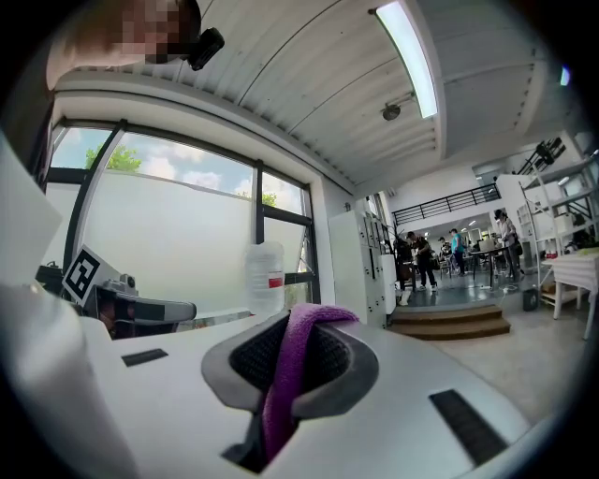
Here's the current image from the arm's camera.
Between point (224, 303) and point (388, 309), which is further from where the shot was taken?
point (388, 309)

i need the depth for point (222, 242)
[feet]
4.2

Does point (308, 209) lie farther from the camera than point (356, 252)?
Yes.

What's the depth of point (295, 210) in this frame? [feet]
7.0

